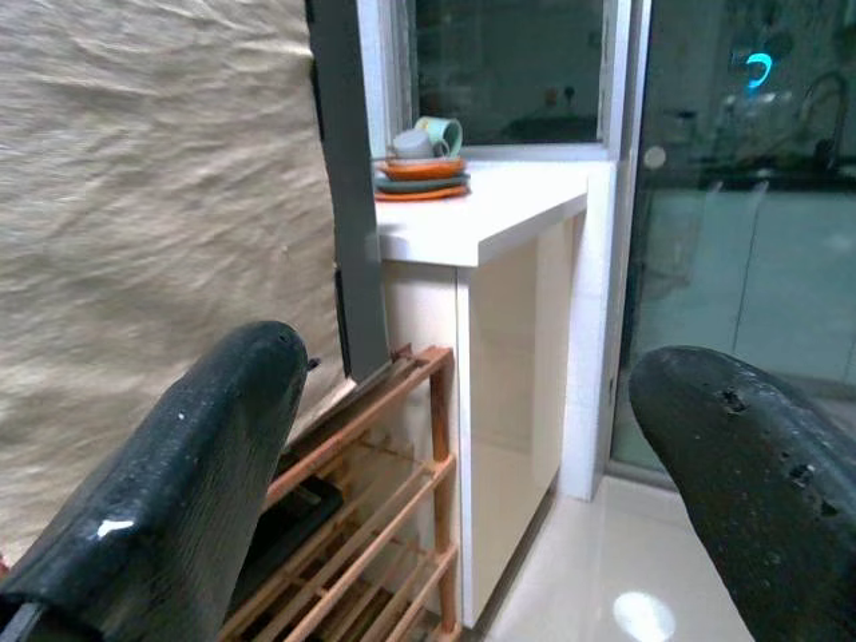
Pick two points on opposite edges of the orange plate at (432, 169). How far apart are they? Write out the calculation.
True size ≈ 14.3 cm
Edge pixels: (384, 173), (463, 167)
Size in the image = √((463 − 384)² + (173 − 167)²) = 79 px
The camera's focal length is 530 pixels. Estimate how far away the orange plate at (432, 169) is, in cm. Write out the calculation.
Depth = focal length × true size ÷ size in the image = 530 × 14.3 ÷ 79 = 95.9 cm
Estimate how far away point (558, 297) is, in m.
1.005
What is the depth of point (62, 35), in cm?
31.7
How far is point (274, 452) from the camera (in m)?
0.091
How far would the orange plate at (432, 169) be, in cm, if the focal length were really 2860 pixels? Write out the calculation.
Depth = focal length × true size ÷ size in the image = 2860 × 14.3 ÷ 79 = 517.7 cm
